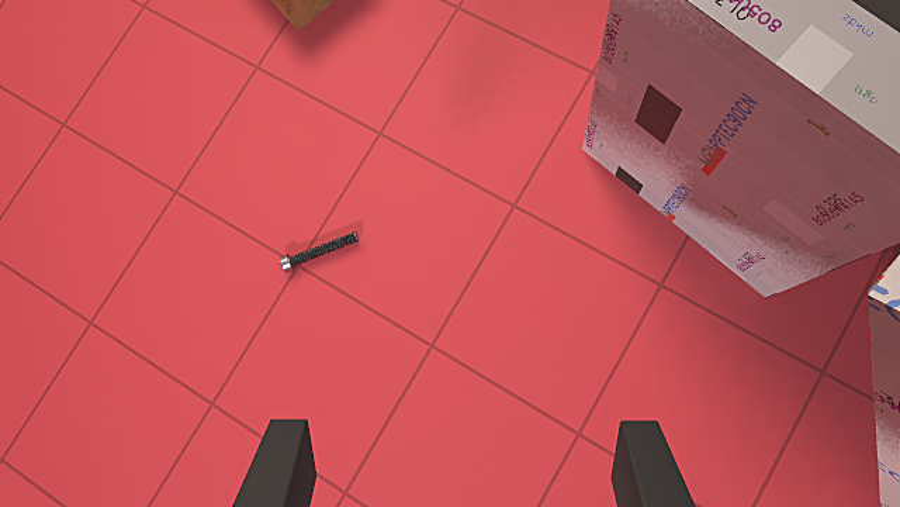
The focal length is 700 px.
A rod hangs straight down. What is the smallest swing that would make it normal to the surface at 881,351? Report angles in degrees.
90°
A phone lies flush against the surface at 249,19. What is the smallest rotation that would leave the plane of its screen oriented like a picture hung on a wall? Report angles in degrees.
90°
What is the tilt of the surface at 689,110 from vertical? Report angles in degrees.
0°
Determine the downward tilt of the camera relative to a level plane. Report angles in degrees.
77°
